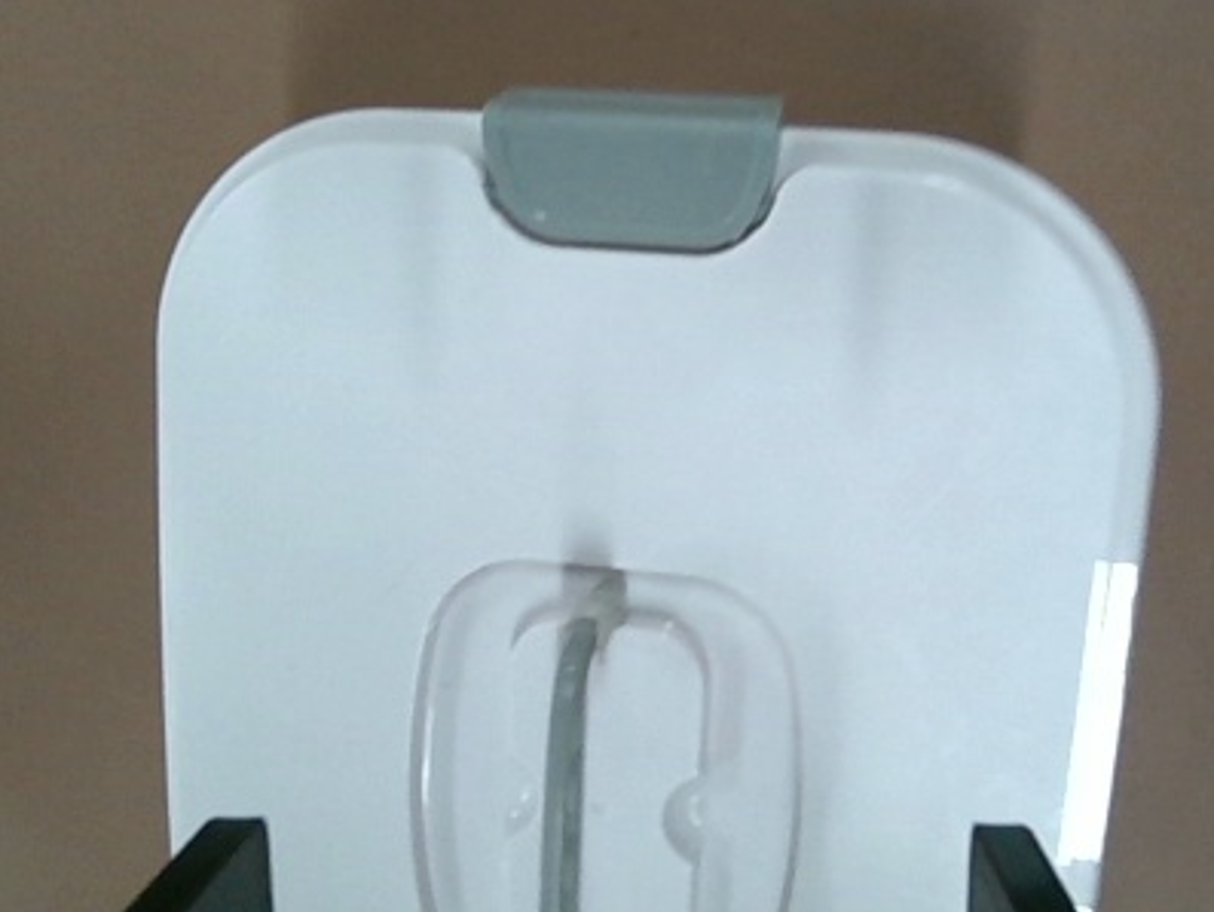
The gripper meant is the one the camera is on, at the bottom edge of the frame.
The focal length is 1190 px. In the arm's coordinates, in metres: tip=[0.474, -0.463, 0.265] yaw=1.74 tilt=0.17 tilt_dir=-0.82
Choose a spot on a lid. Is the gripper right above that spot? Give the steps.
Lid: pixel (646, 564)
Spot straight below the gripper: (721, 613)
Error right in the picture ≈ -0.017 m
Error up in the picture ≈ 0.011 m
Picture right, in the arm's axes = (cos(yaw), sin(yaw)) = (cos(1.74), sin(1.74)) = (-0.168, 0.986)
Picture up, in the arm's axes = (-sin(yaw), cos(yaw)) = (-0.986, -0.168)
Move = error right × picture right + error up × picture up = -0.017 × (-0.168, 0.986) + 0.011 × (-0.986, -0.168) = (-0.008, -0.019) m
New position = tip + move = (0.474, -0.463) + (-0.008, -0.019) = (0.466, -0.482) m
Distance to move = √((-0.008)² + (-0.019)²) = 0.021 m
Lined up (within 0.02 m)? 0.021 ≥ 0.02, so no
